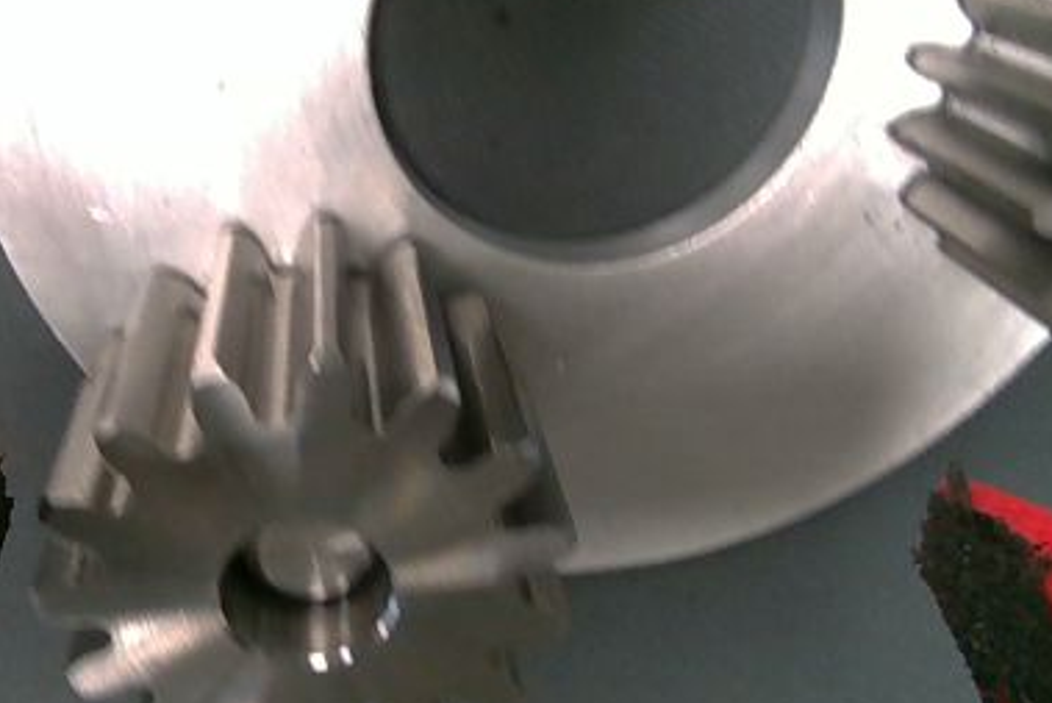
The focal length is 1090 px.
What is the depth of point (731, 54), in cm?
12.4
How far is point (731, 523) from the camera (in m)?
0.143
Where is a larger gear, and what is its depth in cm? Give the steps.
Pixel: (303, 507)
Endpoints: (43, 602), (526, 418)
Size in pixels = sqrt((526 - 43)**2 + (602 - 418)**2) = 517 px
Actual size ~ 4.7 cm
Depth = focal length * actual size / size in pixels = 1090 * 4.7 / 517 = 9.9 cm
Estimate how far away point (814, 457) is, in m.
0.139
